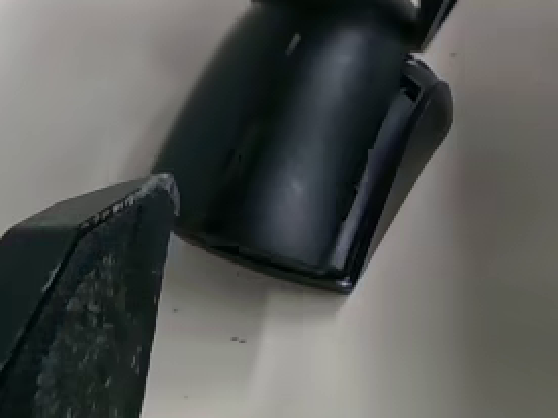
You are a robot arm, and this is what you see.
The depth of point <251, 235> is 201mm.
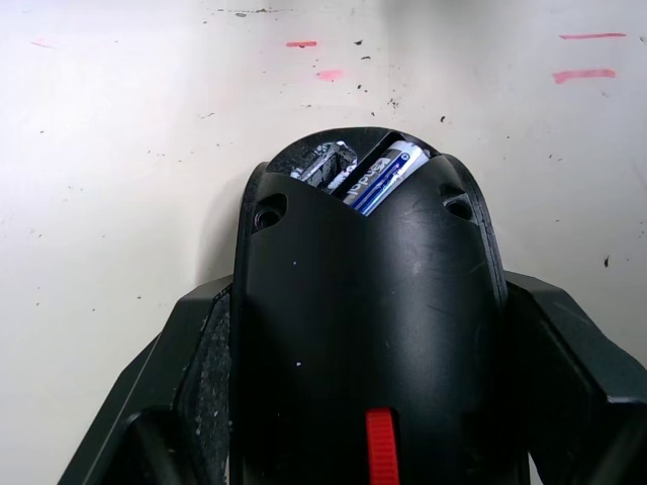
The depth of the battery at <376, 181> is 93mm.
